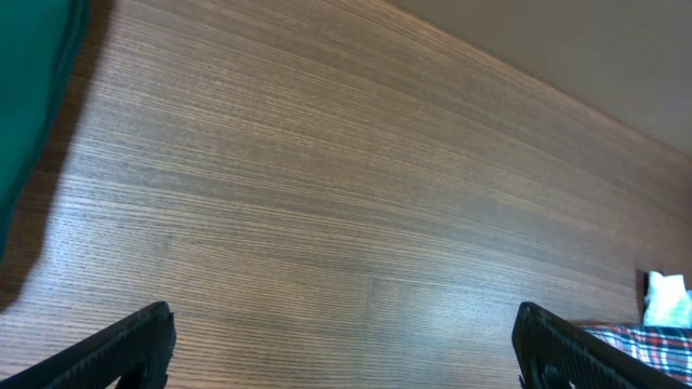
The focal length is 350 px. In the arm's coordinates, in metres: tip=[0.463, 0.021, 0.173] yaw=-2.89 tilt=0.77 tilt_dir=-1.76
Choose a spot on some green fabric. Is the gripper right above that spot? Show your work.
Green fabric: pixel (41, 23)
Spot straight below the gripper: (249, 290)
Gap right in the picture ≈ -0.139 m
Gap up in the picture ≈ 0.157 m
Picture right, in the arm's axes = (cos(yaw), sin(yaw)) = (cos(-2.89), sin(-2.89)) = (-0.969, -0.249)
Picture up, in the arm's axes = (-sin(yaw), cos(yaw)) = (0.249, -0.969)
Move = gap right × picture right + gap up × picture up = -0.139 × (-0.969, -0.249) + 0.157 × (0.249, -0.969) = (0.174, -0.118) m
Target = tip + move = (0.463, 0.021) + (0.174, -0.118) = (0.637, -0.097) m
Length of the move = √(0.174² + (-0.118)²) = 0.210 m
Lined up (within 0.02 m)? 0.210 ≥ 0.02, so no
